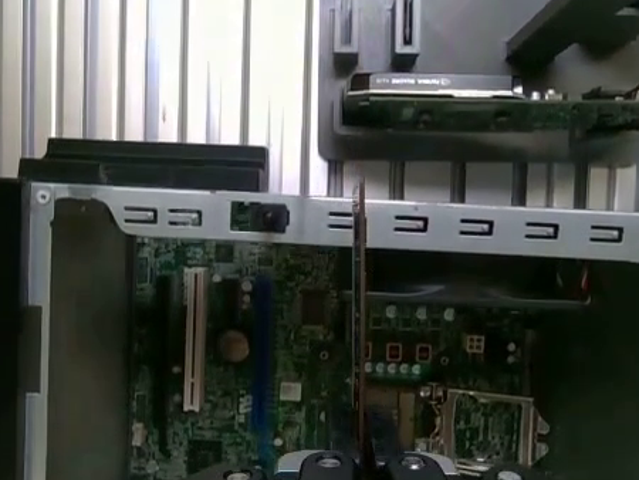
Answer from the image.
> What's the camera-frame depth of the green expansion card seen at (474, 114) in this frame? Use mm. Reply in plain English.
It's 297 millimetres away.
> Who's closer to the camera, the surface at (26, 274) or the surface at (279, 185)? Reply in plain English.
The nearer one is the surface at (26, 274).
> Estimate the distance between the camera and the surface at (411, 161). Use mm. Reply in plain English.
It's 357 millimetres away.
